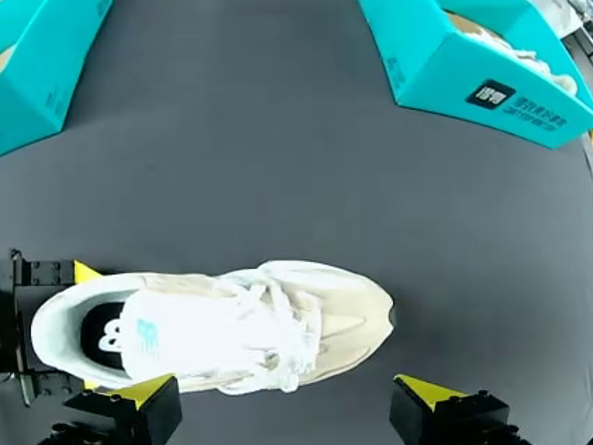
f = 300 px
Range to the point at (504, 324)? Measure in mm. 296
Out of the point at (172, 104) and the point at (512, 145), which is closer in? point at (172, 104)
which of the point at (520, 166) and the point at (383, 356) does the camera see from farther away point at (520, 166)
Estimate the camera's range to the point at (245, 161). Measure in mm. 295
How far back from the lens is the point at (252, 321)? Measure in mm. 170
